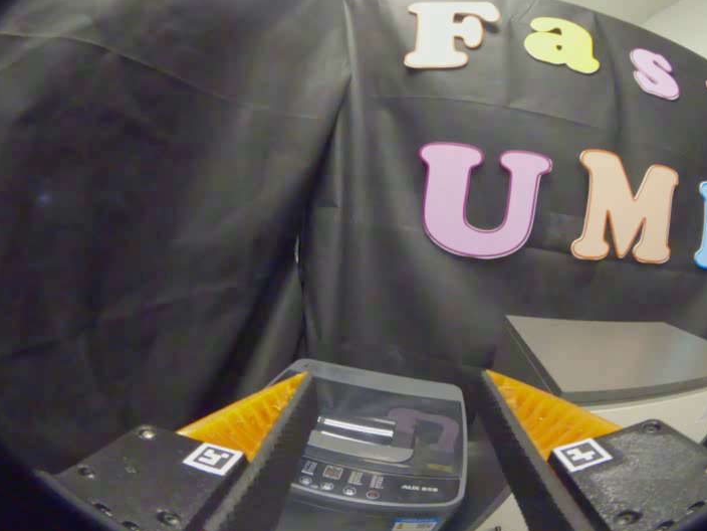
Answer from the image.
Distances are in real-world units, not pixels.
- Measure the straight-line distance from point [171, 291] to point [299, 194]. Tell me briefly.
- Around 35.8 centimetres.
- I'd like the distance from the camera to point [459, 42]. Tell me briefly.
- Approximately 63.4 centimetres.
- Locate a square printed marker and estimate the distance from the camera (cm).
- [212, 458], 7.0 centimetres
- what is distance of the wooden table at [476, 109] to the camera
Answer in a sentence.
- I can't spot any wooden table.
